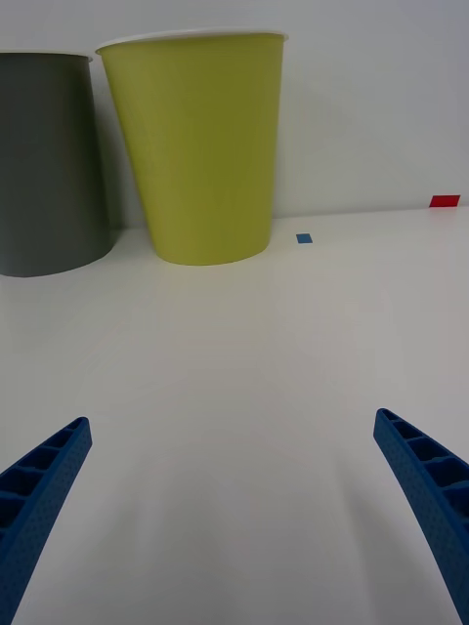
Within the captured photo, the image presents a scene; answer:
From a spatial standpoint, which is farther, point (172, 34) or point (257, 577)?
point (172, 34)

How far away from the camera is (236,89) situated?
368 millimetres

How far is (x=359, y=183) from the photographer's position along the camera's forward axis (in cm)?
59.3

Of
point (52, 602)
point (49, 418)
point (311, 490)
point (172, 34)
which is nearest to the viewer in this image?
point (52, 602)

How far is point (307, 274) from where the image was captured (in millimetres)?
424

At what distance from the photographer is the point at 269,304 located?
37.2 centimetres

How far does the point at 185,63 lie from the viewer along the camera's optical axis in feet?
1.14

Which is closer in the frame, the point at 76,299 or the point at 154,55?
the point at 154,55

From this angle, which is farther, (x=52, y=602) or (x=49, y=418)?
(x=49, y=418)

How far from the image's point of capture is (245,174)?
1.374ft

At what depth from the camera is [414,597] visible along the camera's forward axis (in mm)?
153

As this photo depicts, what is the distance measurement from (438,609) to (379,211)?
56.1 centimetres

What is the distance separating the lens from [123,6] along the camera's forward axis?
468 millimetres

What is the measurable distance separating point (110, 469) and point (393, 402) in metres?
0.18

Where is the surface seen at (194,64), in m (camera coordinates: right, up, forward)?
(-0.035, 0.227, 0.347)

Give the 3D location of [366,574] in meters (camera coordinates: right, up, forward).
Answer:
(0.057, -0.111, 0.161)

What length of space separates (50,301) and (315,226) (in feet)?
1.23

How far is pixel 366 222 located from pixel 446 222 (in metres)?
0.11

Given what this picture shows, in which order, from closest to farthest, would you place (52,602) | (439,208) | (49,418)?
(52,602) < (49,418) < (439,208)

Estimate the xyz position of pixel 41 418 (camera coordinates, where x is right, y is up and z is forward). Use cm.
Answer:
(-12.9, -7.1, 25.6)

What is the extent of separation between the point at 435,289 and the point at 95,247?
40.6 cm

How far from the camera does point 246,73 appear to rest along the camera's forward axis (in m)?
0.36

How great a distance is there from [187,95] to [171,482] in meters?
0.34
